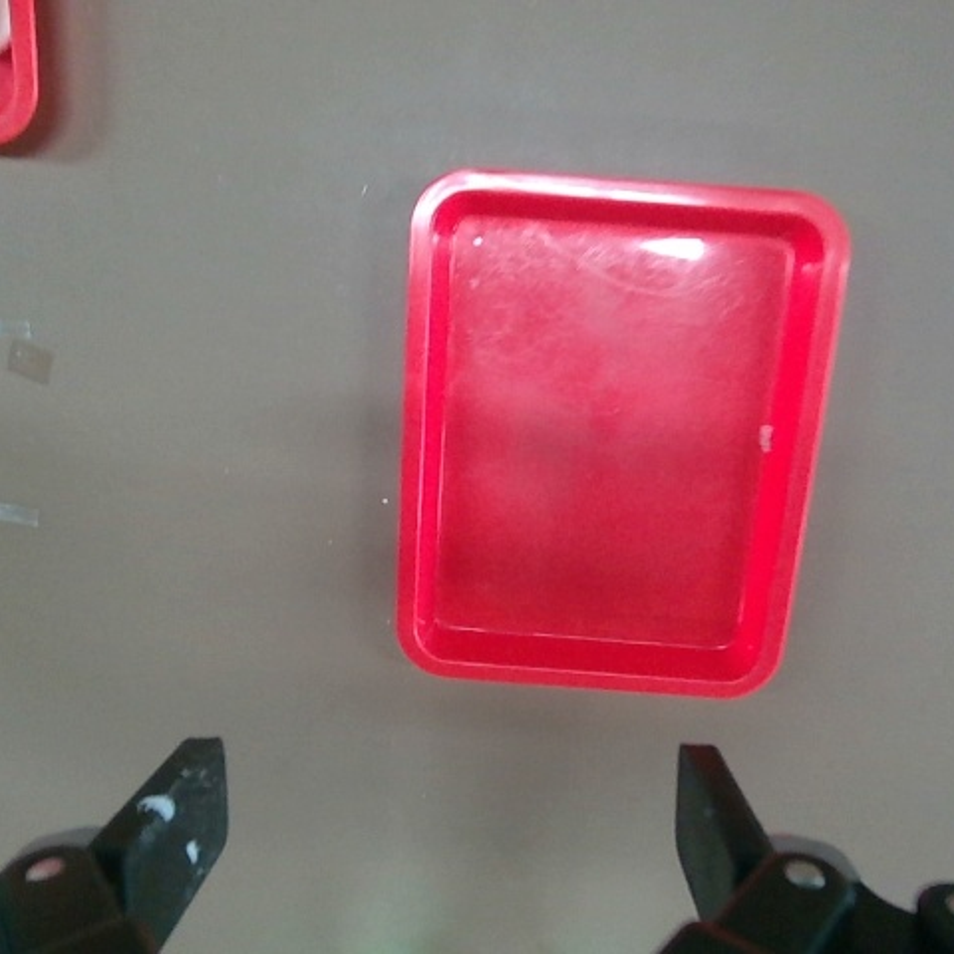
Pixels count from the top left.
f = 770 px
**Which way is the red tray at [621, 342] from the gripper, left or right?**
Right, as far as I can tell.

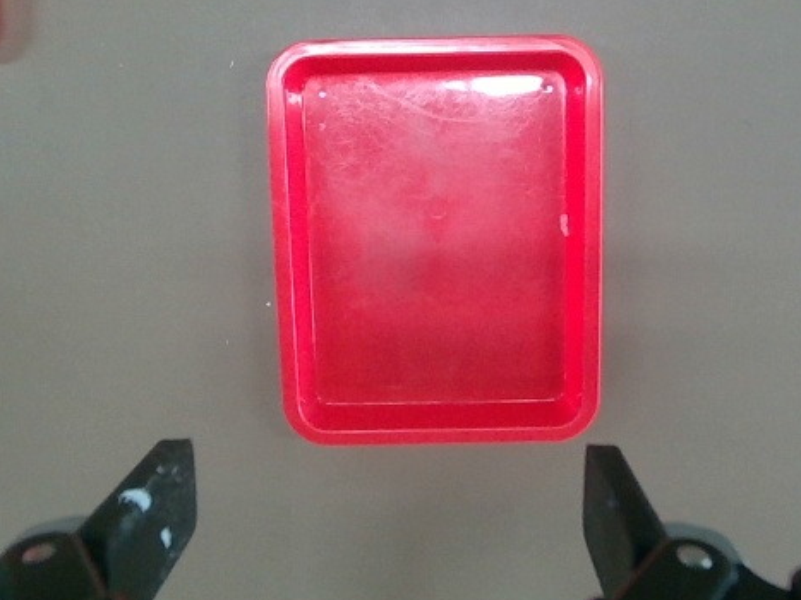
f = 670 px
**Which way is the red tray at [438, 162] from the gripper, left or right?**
Right, as far as I can tell.

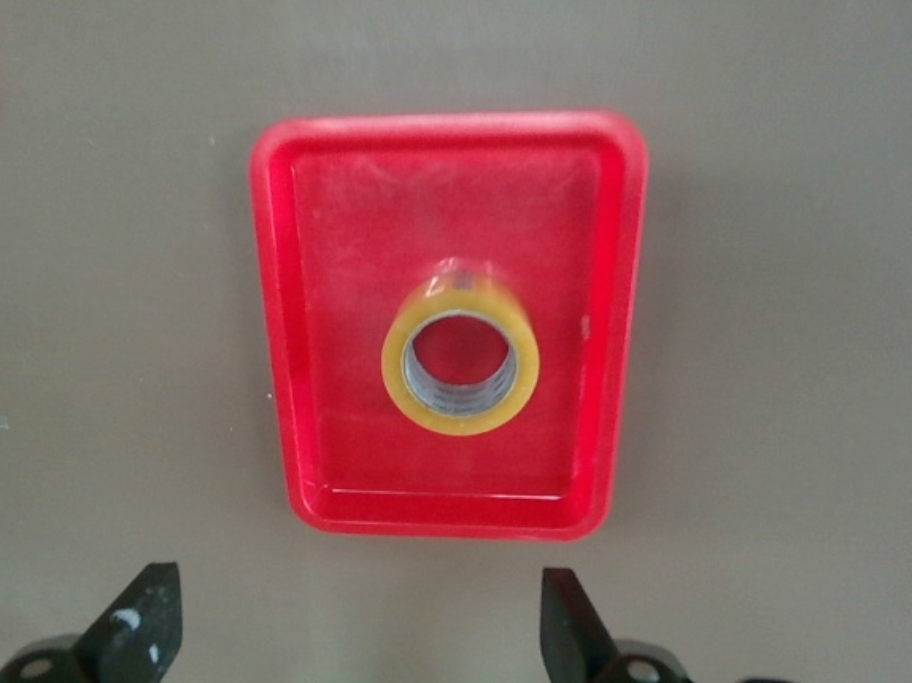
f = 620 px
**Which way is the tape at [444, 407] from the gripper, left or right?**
Right, as far as I can tell.

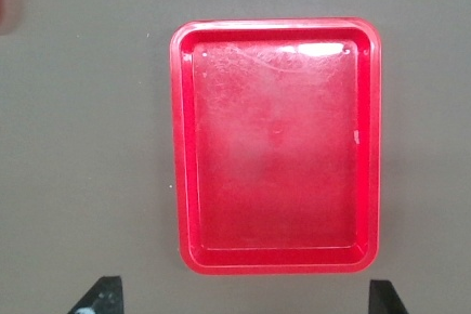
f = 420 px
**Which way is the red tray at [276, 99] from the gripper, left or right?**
Right, as far as I can tell.

